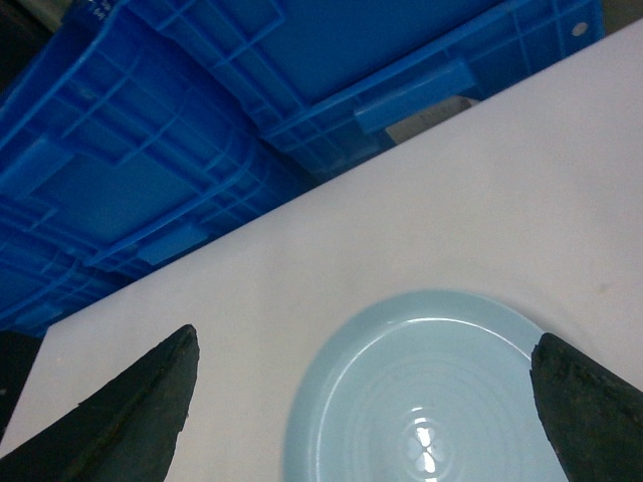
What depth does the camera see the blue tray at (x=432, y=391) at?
Close to 24 cm.
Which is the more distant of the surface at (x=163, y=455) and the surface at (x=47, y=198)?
The surface at (x=47, y=198), by depth.
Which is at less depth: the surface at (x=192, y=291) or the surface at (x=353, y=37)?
Closer: the surface at (x=353, y=37)
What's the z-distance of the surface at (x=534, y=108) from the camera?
I'd say 30 cm.
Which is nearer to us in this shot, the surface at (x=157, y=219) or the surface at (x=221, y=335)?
The surface at (x=221, y=335) is closer.
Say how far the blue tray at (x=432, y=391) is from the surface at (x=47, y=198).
Close to 42 cm.
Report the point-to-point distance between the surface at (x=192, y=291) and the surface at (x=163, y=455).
Roughly 38 cm in a straight line.
